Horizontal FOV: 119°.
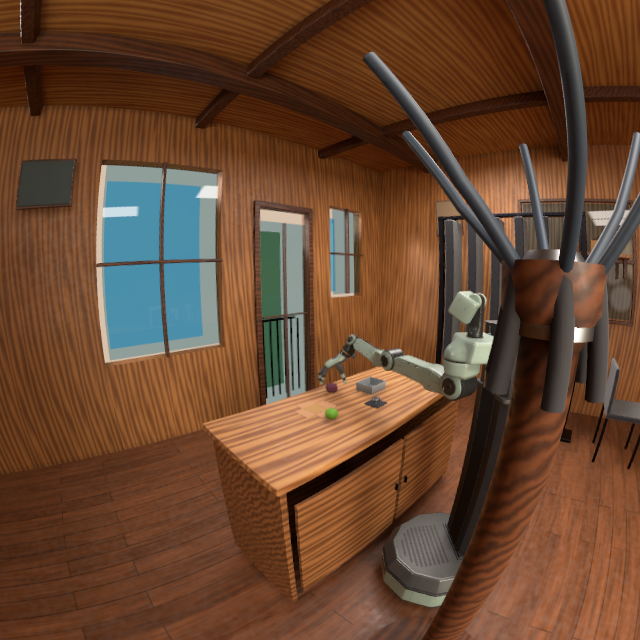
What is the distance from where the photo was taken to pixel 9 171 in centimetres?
139.4

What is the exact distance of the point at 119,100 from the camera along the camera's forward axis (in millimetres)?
1836

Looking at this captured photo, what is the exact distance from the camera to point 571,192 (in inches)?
10.21

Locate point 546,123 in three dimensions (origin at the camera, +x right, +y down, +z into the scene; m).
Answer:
(2.352, -2.041, 2.125)

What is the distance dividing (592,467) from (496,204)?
3196 mm

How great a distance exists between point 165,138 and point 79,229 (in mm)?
1183

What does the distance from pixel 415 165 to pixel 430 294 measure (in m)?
1.829

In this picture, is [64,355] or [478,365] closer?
[478,365]

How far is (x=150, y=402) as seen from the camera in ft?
8.434

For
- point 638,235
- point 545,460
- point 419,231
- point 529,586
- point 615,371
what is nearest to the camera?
point 545,460

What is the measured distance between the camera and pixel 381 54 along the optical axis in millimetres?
1641

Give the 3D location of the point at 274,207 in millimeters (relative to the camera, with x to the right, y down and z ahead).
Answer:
(-510, -1262, 3279)

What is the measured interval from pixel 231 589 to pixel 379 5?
339.3 centimetres

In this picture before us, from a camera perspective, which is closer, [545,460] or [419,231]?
[545,460]

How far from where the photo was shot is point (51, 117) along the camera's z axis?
1532 mm

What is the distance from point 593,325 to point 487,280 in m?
3.696

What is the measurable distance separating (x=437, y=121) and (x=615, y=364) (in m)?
2.824

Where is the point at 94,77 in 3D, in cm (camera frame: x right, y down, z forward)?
(-175.5, -188.7, 139.9)

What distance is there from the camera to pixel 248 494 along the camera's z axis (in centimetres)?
113.6

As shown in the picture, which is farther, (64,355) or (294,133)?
(294,133)

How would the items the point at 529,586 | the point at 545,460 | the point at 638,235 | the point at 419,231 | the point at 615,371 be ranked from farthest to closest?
the point at 419,231
the point at 638,235
the point at 615,371
the point at 529,586
the point at 545,460

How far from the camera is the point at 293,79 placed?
6.599ft

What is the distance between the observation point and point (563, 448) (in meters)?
2.145
